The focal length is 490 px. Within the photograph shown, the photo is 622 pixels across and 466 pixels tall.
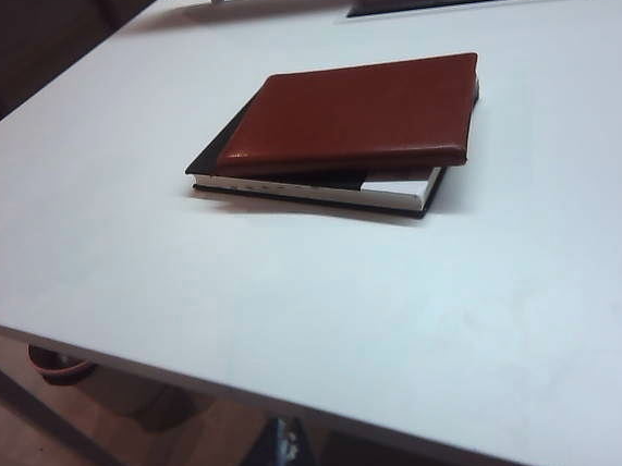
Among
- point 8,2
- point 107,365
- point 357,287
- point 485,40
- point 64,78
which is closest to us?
point 357,287

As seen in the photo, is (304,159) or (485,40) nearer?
(304,159)

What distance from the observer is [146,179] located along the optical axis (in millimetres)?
548

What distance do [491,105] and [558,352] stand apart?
0.877 ft

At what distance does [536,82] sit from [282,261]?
0.302 metres

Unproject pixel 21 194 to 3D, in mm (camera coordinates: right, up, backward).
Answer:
(-346, 46, -606)

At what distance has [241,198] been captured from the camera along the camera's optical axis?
18.54 inches

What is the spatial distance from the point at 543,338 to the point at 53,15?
3.333m

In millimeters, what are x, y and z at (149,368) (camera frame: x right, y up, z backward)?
(-116, -97, -363)

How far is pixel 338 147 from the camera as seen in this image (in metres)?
0.407

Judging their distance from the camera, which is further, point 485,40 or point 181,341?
point 485,40

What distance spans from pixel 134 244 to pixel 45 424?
0.612m

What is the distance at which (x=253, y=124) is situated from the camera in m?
0.473

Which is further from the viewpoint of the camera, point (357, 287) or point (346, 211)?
point (346, 211)

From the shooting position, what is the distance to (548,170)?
382mm

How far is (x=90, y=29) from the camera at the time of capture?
3.088 metres

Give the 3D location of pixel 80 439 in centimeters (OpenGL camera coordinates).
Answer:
(-44.4, -39.7, -97.8)

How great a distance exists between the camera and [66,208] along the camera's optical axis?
54.9 cm

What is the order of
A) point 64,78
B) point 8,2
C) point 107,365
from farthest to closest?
point 8,2 > point 64,78 > point 107,365

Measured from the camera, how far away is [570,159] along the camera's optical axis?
0.384 m

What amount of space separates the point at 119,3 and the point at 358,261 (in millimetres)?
3428

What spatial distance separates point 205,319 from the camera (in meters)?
0.374

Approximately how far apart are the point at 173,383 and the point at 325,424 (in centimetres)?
12.4
